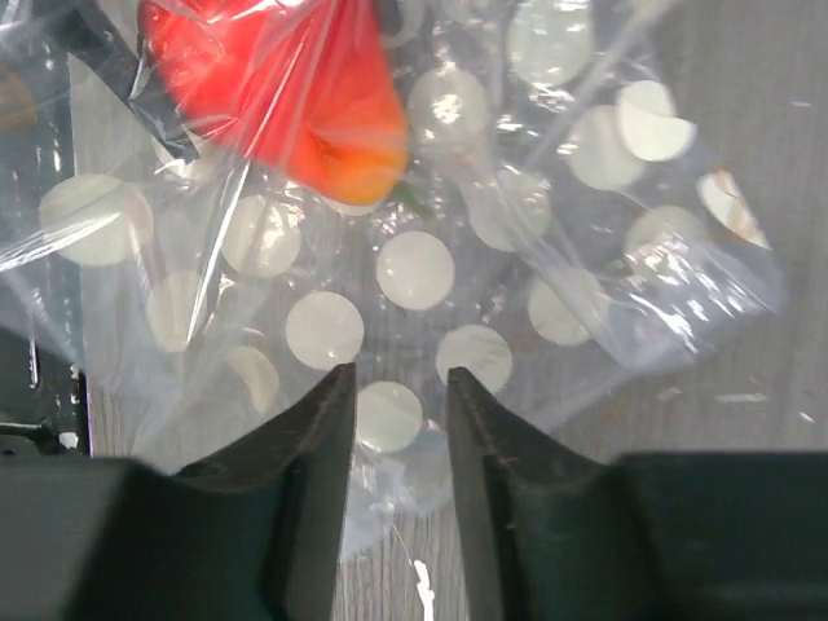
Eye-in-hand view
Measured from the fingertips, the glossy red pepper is 0.096 m away.
